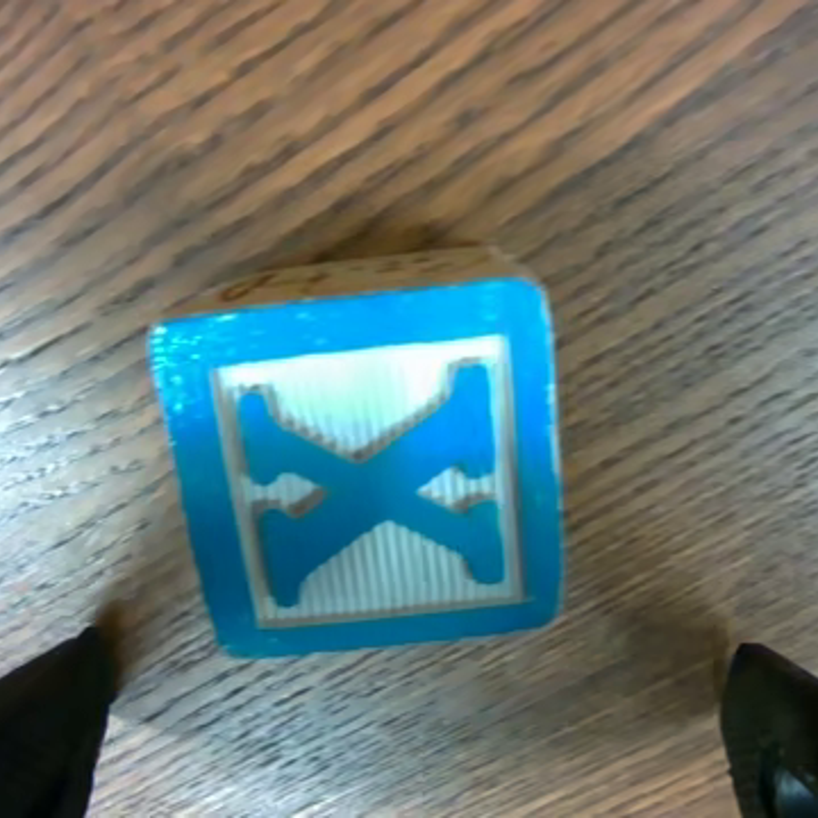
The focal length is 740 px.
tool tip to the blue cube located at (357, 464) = 49 mm
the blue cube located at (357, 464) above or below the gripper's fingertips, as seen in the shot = above
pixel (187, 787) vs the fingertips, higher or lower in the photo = lower
